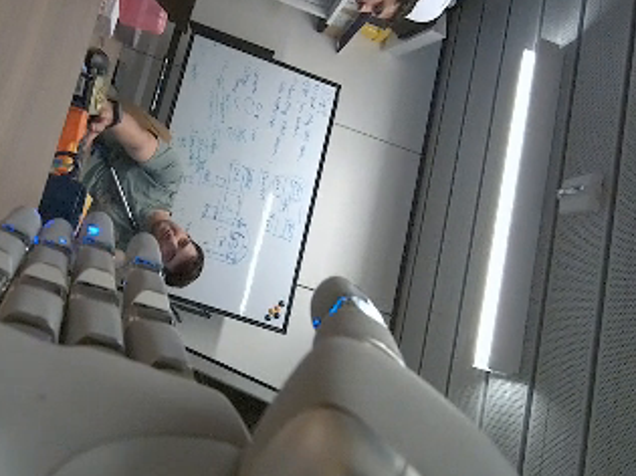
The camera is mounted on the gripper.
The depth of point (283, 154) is 2.21 meters.
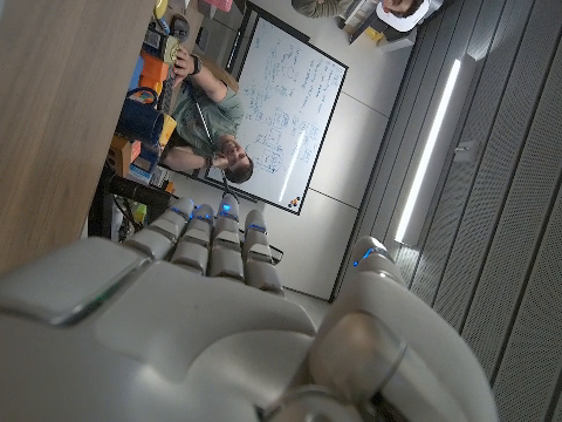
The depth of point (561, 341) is 0.96 meters.
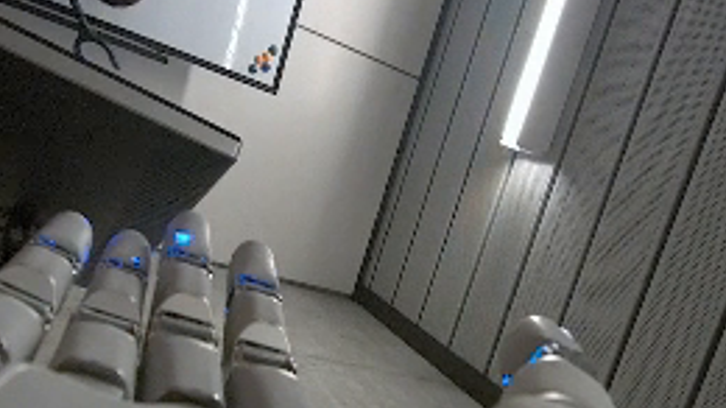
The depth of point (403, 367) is 1.93 meters.
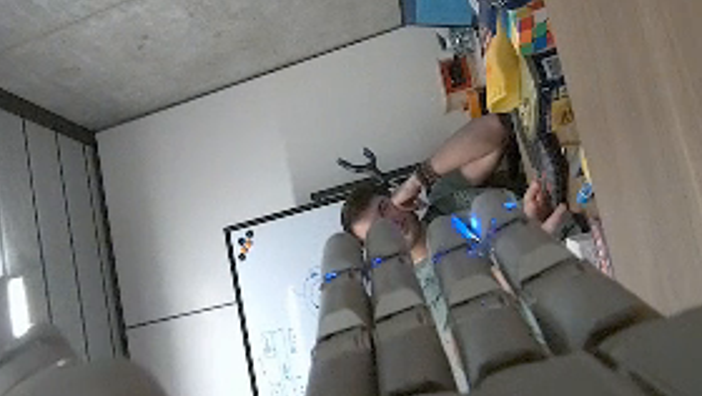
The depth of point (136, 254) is 2.37 meters.
